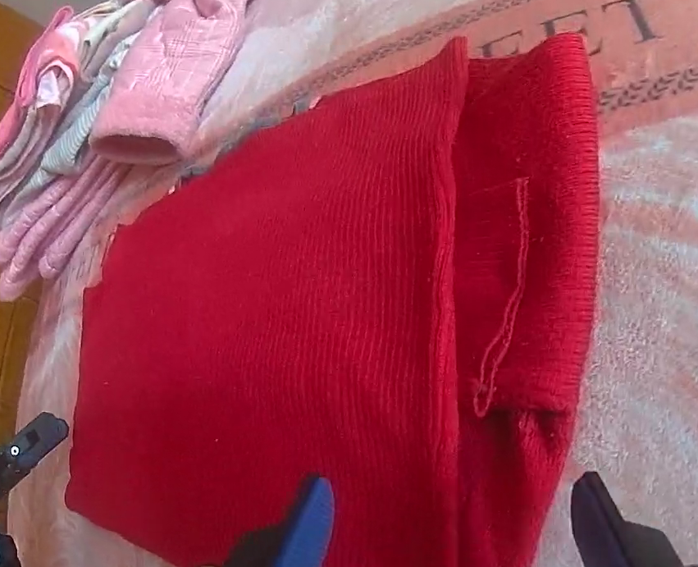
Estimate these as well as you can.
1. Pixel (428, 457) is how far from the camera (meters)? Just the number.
0.156
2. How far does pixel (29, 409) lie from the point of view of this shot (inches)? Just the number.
25.1
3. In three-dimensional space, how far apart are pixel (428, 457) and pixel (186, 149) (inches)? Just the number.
15.7
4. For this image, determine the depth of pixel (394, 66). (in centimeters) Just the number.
29.0
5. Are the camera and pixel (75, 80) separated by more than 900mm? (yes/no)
no
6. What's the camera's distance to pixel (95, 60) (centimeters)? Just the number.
50.9
